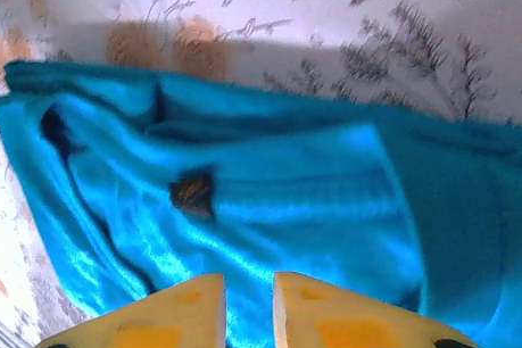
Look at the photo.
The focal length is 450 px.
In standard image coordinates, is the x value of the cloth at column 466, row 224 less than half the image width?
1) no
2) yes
1
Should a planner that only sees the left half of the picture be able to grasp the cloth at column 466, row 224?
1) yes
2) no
2
